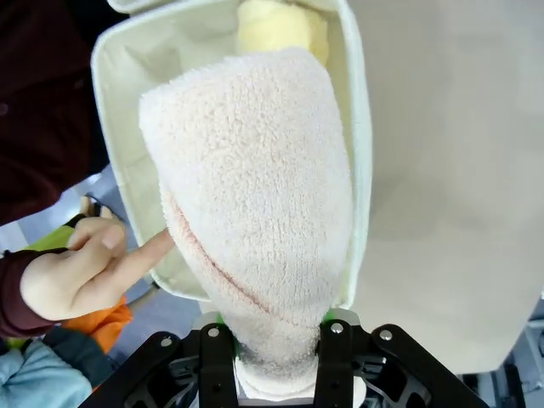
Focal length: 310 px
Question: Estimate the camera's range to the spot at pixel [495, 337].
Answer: The spot at pixel [495, 337] sits 39.7 cm from the camera.

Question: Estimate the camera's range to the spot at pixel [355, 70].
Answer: The spot at pixel [355, 70] sits 17.6 cm from the camera.

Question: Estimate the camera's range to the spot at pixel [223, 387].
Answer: The spot at pixel [223, 387] sits 7.9 cm from the camera.

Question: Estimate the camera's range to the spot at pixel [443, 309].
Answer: The spot at pixel [443, 309] sits 40.0 cm from the camera.

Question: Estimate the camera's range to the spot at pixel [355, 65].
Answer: The spot at pixel [355, 65] sits 17.5 cm from the camera.

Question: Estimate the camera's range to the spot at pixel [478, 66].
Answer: The spot at pixel [478, 66] sits 25.0 cm from the camera.

